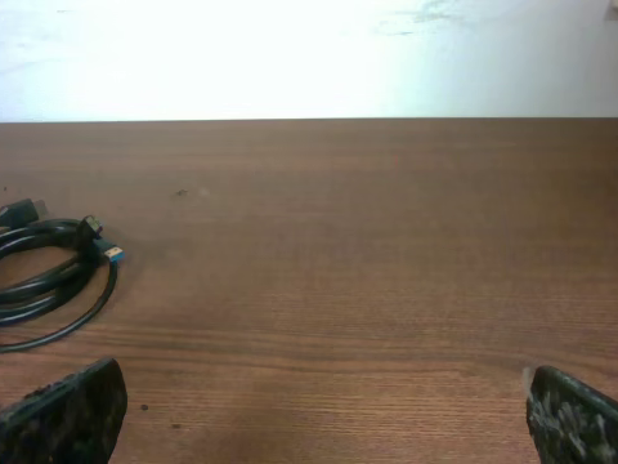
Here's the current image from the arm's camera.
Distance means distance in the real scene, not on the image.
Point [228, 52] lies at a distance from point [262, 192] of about 233 millimeters.
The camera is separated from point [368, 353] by 284 millimeters.
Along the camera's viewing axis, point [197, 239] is 395 millimeters out.
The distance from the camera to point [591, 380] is 257 millimeters.
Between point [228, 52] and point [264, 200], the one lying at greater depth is point [228, 52].
